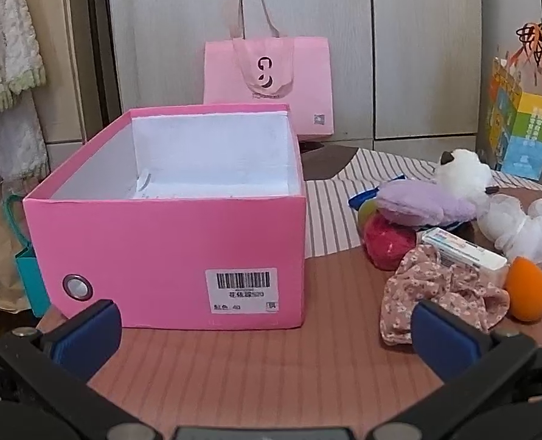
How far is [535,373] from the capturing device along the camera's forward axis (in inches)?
3.17

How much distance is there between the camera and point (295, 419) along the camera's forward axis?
227 millimetres

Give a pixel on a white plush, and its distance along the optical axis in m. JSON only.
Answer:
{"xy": [463, 170], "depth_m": 0.407}

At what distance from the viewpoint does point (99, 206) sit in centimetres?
25.5

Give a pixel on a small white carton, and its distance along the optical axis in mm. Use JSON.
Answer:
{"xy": [460, 252], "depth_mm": 324}

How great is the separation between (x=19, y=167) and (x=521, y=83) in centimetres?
117.2

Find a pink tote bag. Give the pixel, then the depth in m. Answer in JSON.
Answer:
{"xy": [269, 79], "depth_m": 0.944}

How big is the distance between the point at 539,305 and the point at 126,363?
288 mm

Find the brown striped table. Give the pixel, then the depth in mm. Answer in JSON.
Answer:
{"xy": [287, 371], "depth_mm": 262}

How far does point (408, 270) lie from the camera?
31.1 cm

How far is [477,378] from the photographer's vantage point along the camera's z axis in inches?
2.93

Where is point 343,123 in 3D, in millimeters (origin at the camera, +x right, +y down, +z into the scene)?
(176, -231, 1067)

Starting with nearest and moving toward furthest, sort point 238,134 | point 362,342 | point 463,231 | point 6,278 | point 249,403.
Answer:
point 249,403, point 362,342, point 463,231, point 238,134, point 6,278

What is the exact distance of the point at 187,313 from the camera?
28.8 centimetres

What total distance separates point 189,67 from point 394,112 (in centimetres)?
50.4

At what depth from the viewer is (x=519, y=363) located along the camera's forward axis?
3.03 inches

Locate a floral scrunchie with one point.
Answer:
(433,295)

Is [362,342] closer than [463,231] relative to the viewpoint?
Yes

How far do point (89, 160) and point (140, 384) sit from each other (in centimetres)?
20.5

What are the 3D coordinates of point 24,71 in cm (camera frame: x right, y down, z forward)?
(-57.4, -34.2, 90.5)

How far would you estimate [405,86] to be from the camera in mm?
1044

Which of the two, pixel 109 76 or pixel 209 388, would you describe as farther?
pixel 109 76

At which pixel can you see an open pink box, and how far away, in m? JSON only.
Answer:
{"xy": [171, 249], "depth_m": 0.267}
